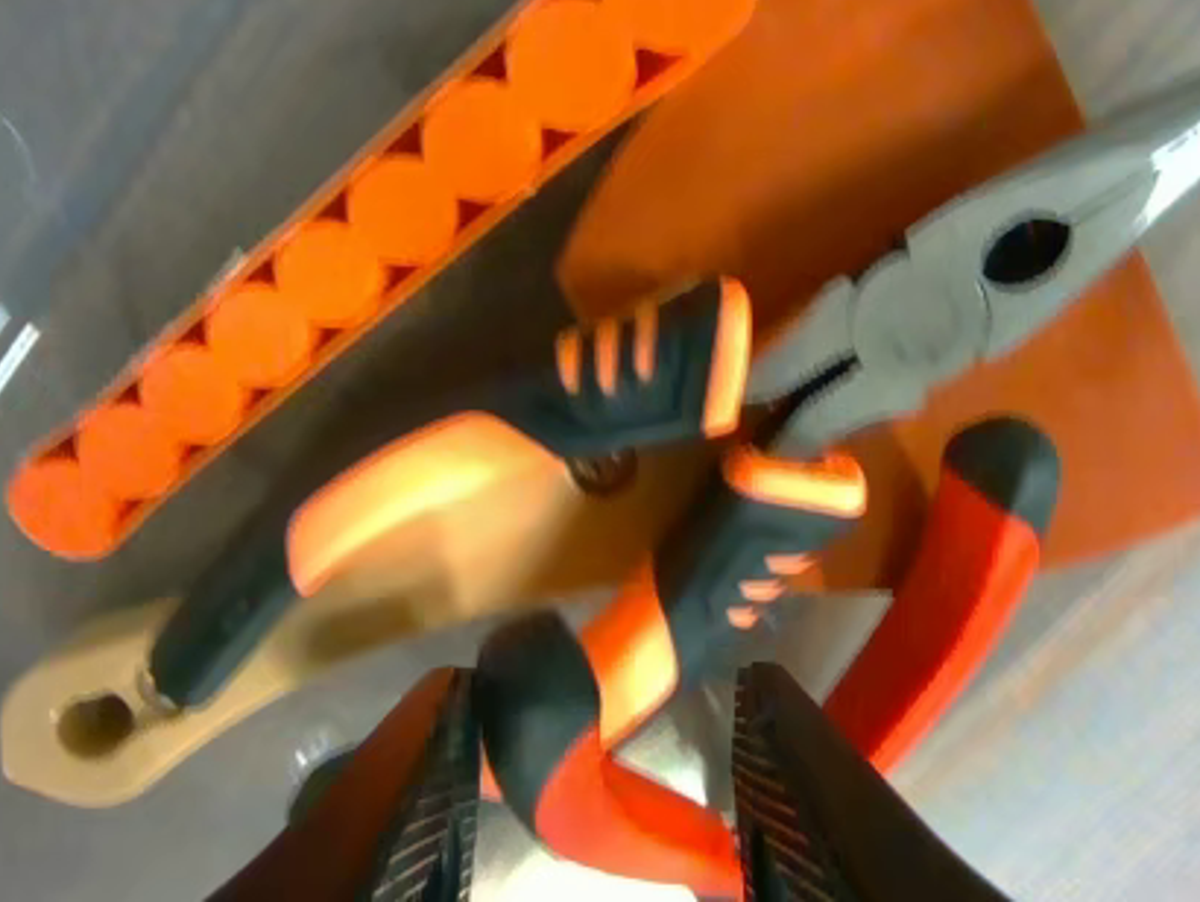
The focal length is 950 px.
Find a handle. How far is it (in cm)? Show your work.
Position in the image: (958, 590)
Endpoints: (906, 574), (1006, 621)
Span in pixels = √((1006 − 906)² + (621 − 574)²) = 110 px
Real span ≈ 1.4 cm
Depth = focal length × real span / span in pixels = 950 × 1.4 / 110 = 12.1 cm
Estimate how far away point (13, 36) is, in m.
0.134
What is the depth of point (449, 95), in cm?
11.3
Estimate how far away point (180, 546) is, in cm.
15.6
